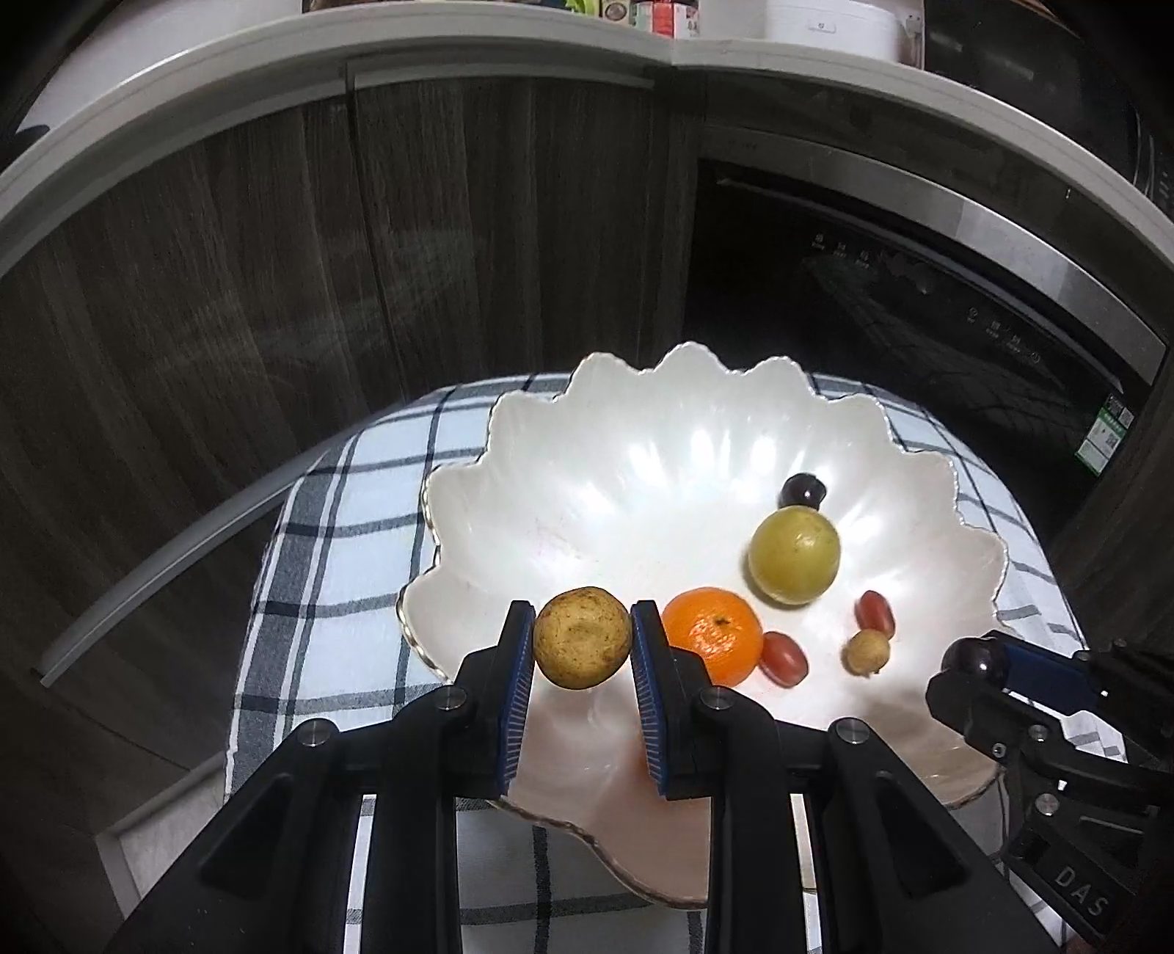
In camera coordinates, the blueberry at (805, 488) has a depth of 23.9 cm.
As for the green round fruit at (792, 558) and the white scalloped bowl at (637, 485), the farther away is the white scalloped bowl.
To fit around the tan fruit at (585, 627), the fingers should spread 2.4 cm.
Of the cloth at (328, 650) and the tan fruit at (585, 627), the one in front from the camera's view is the tan fruit.
